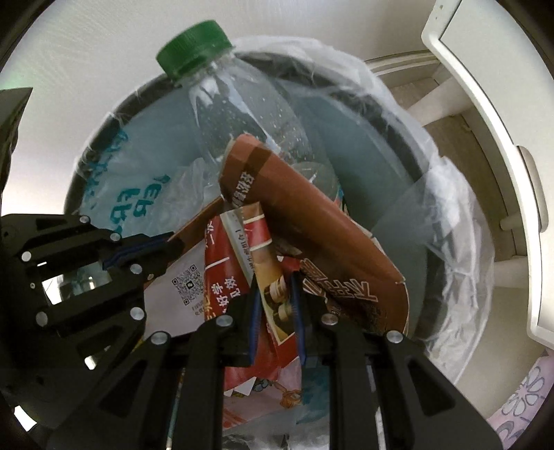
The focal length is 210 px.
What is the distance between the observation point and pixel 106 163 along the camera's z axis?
95 millimetres

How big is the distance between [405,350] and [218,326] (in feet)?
0.217

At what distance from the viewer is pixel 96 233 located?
0.085m

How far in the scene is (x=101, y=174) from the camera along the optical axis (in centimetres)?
9.6

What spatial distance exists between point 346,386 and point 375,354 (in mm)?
23

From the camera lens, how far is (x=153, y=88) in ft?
0.252

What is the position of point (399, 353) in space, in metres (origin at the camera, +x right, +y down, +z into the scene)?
(0.040, 0.040, 0.053)

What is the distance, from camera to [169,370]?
0.052 metres

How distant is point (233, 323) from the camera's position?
7.1 centimetres

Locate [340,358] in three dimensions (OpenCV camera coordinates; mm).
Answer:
(19, 38, 54)

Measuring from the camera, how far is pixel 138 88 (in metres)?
0.074

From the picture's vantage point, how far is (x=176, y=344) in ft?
0.204

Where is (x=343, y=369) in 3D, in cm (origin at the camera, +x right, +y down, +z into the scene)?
(1.9, 4.0, 4.9)

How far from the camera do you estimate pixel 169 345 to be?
0.188 ft
